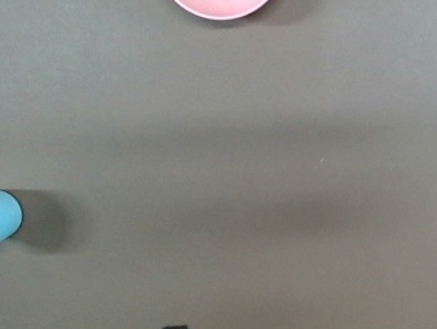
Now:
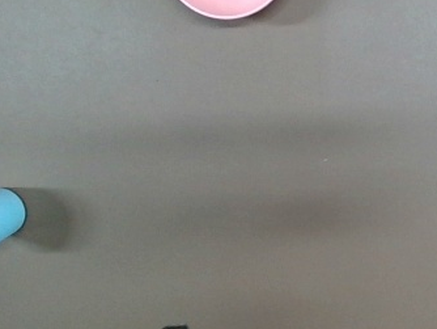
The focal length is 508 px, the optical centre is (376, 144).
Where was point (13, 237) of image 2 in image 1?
[10, 240]
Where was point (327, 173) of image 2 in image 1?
[324, 173]
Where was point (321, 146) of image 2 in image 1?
[317, 146]
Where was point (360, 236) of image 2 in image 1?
[357, 236]
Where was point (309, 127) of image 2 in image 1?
[305, 128]
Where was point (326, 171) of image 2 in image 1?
[323, 171]
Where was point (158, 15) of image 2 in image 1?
[154, 16]
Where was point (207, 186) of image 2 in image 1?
[204, 187]
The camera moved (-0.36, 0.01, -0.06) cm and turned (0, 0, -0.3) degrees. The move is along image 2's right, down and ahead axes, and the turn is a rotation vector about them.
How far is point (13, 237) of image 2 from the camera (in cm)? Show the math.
In image 1: (10, 240)
Lens distortion: too large to triangulate
Estimated depth ≈ 59.5 cm
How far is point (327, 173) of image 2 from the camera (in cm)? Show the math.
In image 1: (324, 173)
Lens distortion: small
With the camera's turn undone = (324, 173) rotated by (0, 0, 0.3) degrees = (324, 173)
Disparity in x = 324 - 327 = -3 px, too small to triangulate
Estimated depth ≈ 56.4 cm
